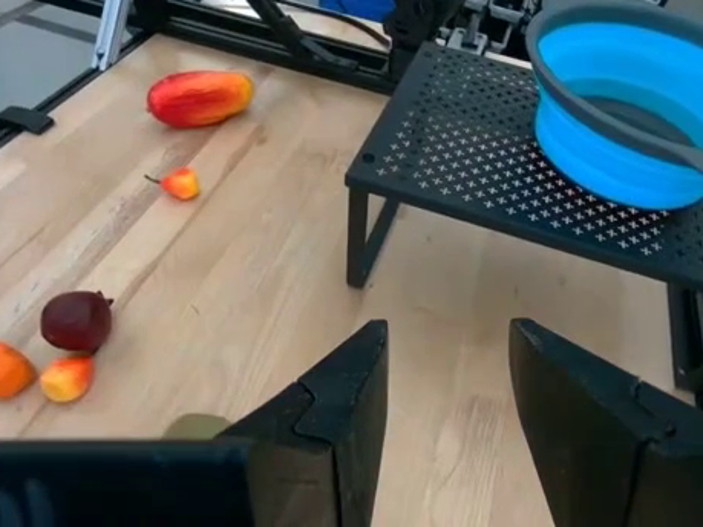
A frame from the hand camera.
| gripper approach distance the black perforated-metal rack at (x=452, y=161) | 308 mm |
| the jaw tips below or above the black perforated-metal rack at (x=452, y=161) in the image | below |
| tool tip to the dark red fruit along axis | 240 mm |
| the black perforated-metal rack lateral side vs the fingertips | right |
